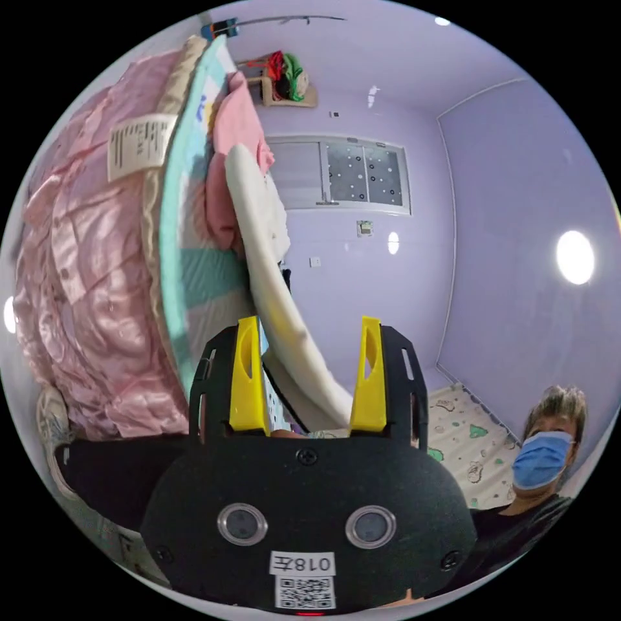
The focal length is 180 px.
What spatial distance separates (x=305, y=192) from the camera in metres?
1.785

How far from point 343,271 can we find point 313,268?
35.6 centimetres

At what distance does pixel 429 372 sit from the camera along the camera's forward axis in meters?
2.578

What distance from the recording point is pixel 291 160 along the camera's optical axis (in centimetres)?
163.8

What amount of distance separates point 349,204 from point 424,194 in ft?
3.683

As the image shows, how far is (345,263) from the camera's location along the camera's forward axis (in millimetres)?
2075

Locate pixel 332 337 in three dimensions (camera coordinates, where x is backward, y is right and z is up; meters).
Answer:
(-2.349, 0.248, -0.283)

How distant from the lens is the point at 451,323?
2360 mm

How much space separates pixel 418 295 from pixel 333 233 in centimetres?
143.4

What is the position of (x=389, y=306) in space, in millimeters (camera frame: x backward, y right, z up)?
(-2299, 1019, 123)

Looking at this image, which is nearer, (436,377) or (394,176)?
(394,176)

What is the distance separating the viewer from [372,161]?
1702 mm

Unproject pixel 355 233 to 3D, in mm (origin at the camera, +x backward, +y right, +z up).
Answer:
(-1976, 496, 962)

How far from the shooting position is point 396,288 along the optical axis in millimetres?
2224

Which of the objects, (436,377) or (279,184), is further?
(436,377)

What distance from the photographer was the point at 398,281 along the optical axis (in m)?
2.196

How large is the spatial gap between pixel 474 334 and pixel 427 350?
83.1 cm

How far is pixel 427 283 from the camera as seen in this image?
7.325ft

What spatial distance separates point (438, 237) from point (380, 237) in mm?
920

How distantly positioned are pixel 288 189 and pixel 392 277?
1651 millimetres
